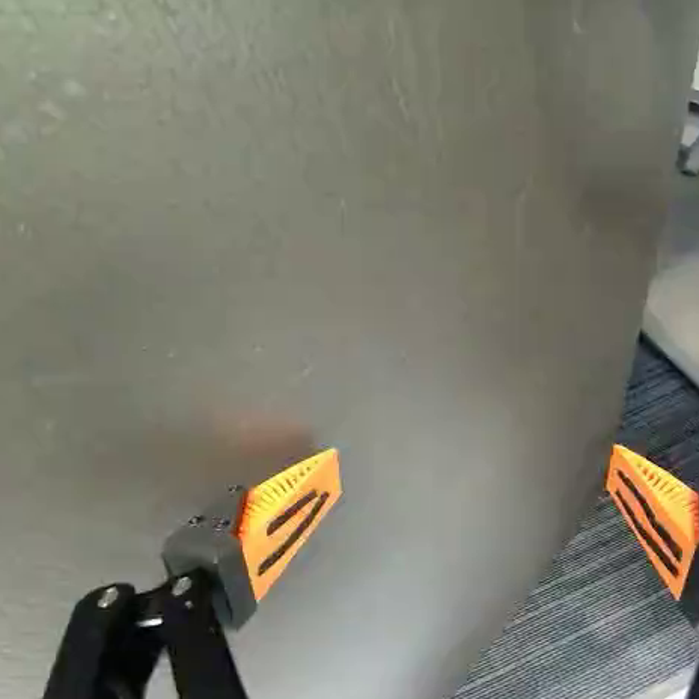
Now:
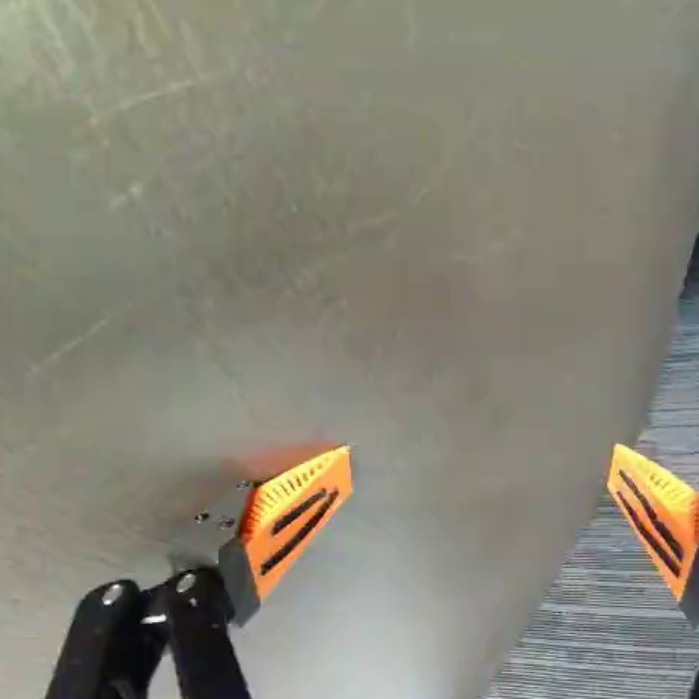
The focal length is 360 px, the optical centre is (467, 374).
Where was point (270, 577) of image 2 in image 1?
moved
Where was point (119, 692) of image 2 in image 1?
on the gripper
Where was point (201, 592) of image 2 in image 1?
on the gripper
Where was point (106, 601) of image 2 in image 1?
on the gripper
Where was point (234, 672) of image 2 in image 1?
on the gripper
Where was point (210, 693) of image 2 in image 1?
on the gripper
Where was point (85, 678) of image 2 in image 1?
on the gripper
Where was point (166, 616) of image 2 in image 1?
on the gripper
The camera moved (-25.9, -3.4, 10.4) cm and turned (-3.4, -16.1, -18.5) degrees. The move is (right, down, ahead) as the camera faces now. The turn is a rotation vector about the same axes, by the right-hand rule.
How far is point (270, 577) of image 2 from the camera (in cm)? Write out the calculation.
Match in image 1: it moved, so can't triangulate
Depth ≈ 13.0 cm
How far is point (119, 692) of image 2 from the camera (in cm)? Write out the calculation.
Match in image 1: it moves with the camera, so can't triangulate
Depth ≈ 8.3 cm
